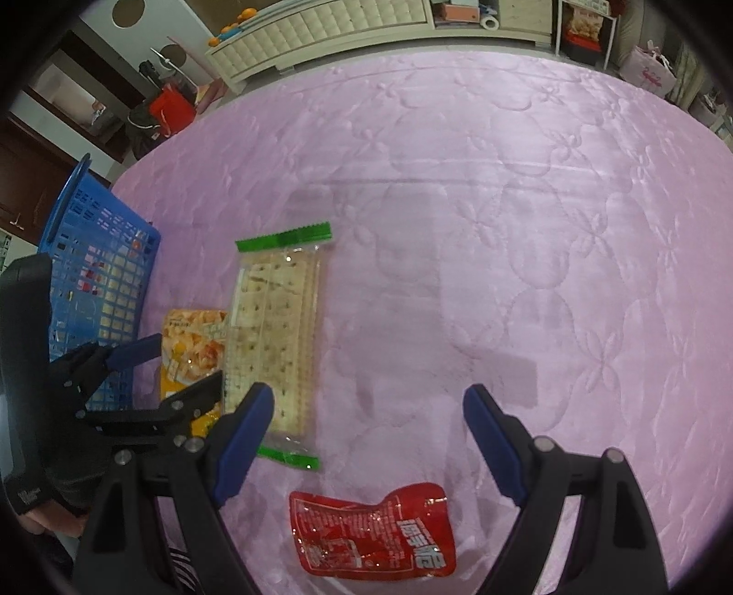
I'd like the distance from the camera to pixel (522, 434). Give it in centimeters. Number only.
7.5
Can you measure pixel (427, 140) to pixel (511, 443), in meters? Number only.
0.186
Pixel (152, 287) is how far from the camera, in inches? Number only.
8.5
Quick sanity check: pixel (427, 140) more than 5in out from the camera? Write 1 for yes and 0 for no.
1
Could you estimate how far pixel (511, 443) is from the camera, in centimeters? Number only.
7.2
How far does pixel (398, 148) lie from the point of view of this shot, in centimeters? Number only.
17.0
